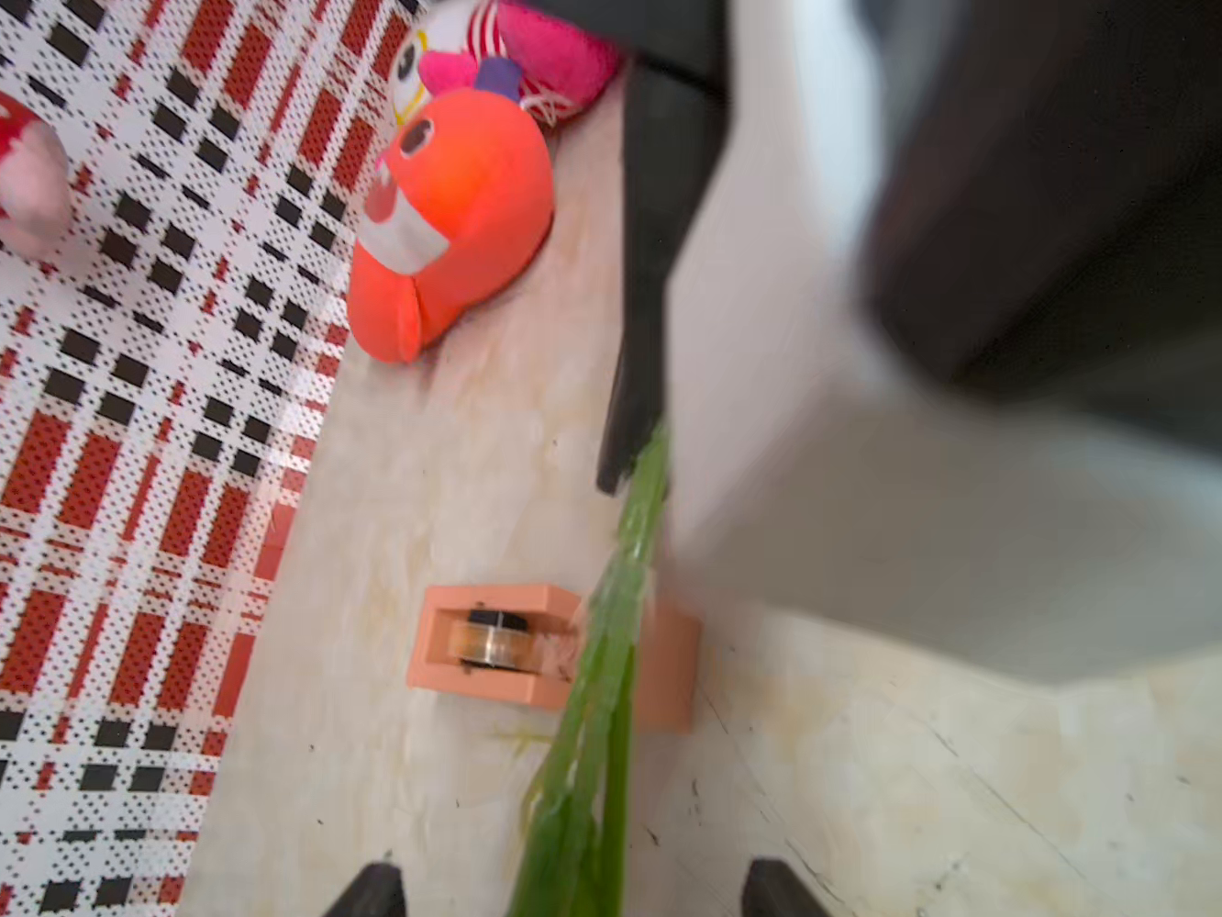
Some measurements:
**How long is the orange fish at x=458, y=208 in reality, in mm?**
Approx. 163 millimetres.

